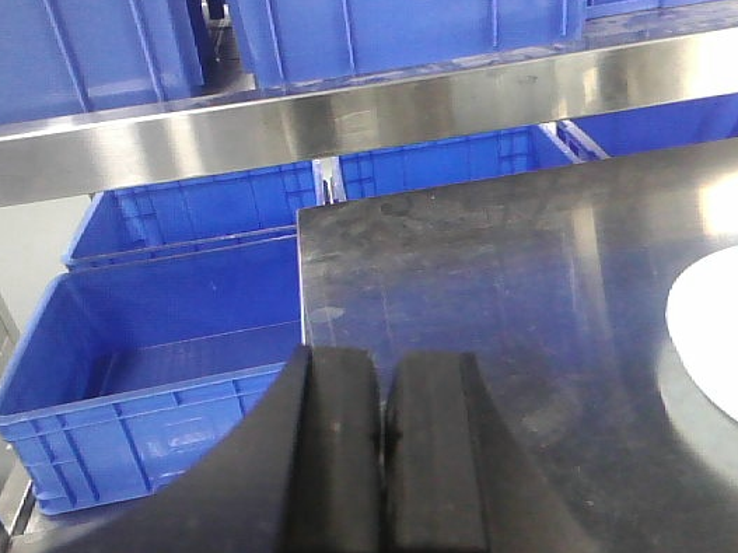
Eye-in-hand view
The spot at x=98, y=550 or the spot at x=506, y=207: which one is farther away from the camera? spot at x=506, y=207
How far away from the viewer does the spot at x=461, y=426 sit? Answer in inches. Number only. 3.7
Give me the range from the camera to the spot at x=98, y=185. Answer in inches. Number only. 23.2
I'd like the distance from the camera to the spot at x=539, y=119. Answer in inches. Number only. 23.7
